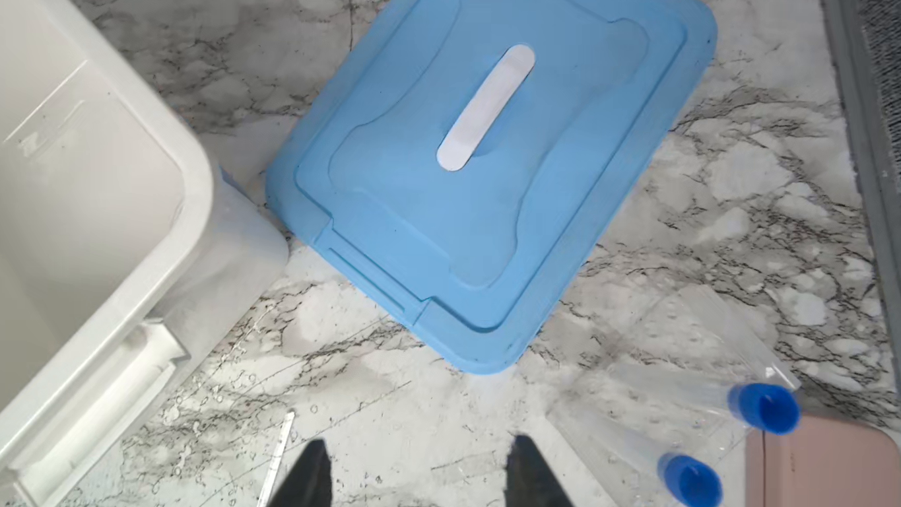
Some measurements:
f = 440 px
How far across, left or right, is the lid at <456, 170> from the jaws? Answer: 40 millimetres right
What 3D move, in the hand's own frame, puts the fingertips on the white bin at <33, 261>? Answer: 315 millimetres left, then 116 millimetres down, then 261 millimetres forward
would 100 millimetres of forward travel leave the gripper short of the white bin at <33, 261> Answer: yes
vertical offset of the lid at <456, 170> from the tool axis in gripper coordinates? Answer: 38 millimetres down
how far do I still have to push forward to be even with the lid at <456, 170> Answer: roughly 256 millimetres
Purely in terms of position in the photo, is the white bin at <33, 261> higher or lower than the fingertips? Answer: higher
